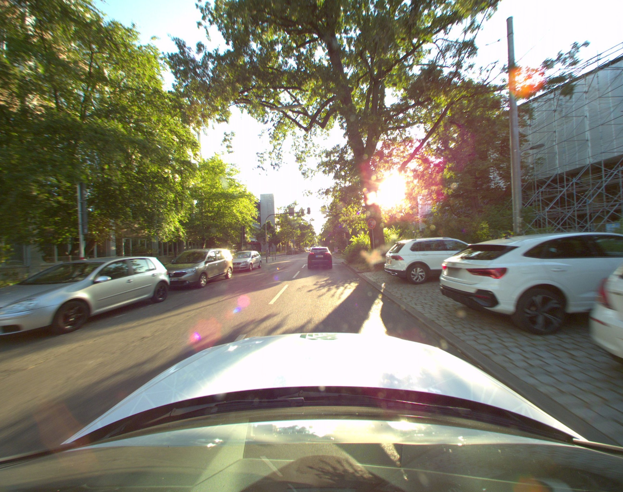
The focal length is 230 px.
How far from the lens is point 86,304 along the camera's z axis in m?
5.03

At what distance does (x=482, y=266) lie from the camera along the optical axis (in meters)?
3.99

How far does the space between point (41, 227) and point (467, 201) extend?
36.1 metres

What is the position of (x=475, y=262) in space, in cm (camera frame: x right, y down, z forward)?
(286, 31, 417)

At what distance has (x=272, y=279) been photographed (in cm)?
1140

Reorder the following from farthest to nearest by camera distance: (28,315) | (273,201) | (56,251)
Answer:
1. (273,201)
2. (56,251)
3. (28,315)

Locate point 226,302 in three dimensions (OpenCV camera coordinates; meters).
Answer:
(-2.61, 1.66, 6.81)

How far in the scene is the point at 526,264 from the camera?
381 centimetres

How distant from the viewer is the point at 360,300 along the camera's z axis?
672cm

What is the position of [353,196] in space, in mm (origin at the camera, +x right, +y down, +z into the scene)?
(1748, -2218, 10920)

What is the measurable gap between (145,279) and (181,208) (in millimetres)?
8421

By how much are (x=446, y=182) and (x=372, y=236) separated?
499cm

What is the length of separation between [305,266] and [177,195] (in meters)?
10.2

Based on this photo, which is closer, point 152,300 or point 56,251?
point 152,300

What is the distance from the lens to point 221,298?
744 cm

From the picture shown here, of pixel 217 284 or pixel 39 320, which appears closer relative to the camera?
pixel 39 320

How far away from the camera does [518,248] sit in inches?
157

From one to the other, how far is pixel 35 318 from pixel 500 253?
8310 mm

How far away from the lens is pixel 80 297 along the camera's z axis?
487cm

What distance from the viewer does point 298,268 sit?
17.4 meters

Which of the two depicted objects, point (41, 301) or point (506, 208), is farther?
point (506, 208)

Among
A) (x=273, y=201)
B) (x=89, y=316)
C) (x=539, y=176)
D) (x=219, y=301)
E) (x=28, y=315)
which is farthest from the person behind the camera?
(x=273, y=201)

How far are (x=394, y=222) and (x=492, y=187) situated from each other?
2109cm
